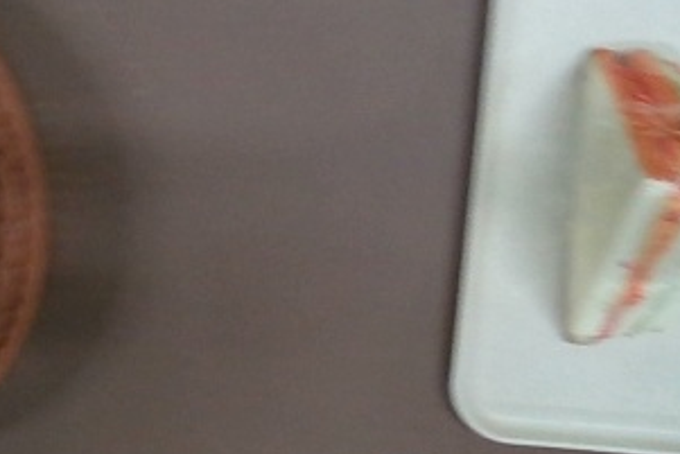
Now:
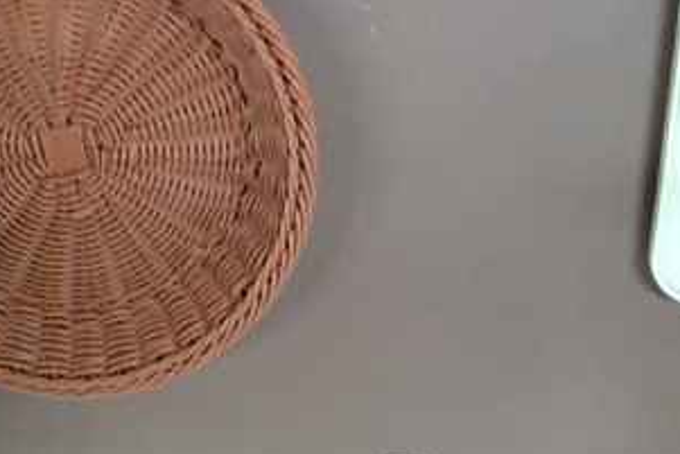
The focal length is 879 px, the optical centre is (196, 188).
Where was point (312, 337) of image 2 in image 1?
[73, 432]
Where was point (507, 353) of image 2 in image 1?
out of view
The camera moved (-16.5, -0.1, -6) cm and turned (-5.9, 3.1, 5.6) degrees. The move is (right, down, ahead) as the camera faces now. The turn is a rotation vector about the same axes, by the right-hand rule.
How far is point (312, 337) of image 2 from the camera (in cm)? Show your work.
Same point in image 1: (73, 432)
Lens distortion: small
With the camera's turn undone = (73, 432) rotated by (5.9, -3.1, -5.6) degrees = (47, 351)
Parallax in x = 47 - 312 = -265 px
Pixels from centre = 47 - 196 = -149 px
Depth = (focal length × move right - pixels from centre × move ahead) / parallax = (879 × (-16.5) - (-149) × (-6)) / (-265) = (-14503.5 - 894) / (-265) = -15397.5 / (-265) = 58.1 cm
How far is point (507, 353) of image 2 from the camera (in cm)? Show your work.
Same point in image 1: out of view, so can't triangulate
Estimated depth ≈ 57.9 cm
